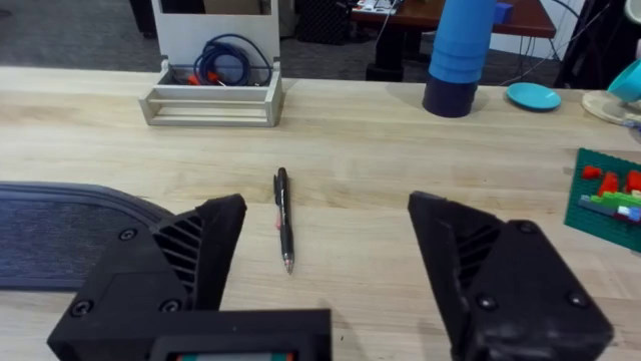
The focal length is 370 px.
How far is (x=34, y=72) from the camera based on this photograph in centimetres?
65.1

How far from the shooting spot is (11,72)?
65.0 cm

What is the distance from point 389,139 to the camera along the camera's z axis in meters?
0.501

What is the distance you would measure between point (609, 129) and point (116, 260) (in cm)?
62.9

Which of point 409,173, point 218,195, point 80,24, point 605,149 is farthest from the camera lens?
point 80,24

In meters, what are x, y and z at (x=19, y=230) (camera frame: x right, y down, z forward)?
(-0.237, 0.043, 0.284)

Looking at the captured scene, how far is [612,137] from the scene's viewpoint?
19.97 inches

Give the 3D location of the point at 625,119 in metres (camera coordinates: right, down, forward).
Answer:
(0.438, -0.080, 0.533)

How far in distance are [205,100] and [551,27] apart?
1146 millimetres

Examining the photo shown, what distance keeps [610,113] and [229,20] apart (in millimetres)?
581

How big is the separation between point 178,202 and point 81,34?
375.2cm

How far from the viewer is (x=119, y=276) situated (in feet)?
0.391

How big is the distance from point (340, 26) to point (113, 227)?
3052 mm

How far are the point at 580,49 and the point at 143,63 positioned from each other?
2.972 metres

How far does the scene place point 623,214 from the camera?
0.367 metres

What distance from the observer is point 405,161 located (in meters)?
0.463

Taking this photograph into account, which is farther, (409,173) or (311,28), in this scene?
(311,28)

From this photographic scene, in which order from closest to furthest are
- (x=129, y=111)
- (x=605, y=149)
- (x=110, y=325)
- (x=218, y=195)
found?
(x=110, y=325) → (x=218, y=195) → (x=605, y=149) → (x=129, y=111)

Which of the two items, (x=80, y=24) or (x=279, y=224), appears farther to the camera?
(x=80, y=24)

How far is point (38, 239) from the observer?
0.943 ft

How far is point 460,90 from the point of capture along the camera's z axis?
0.518m

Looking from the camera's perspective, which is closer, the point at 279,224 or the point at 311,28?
the point at 279,224

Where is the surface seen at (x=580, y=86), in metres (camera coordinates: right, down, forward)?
(1.505, -0.520, 2.155)
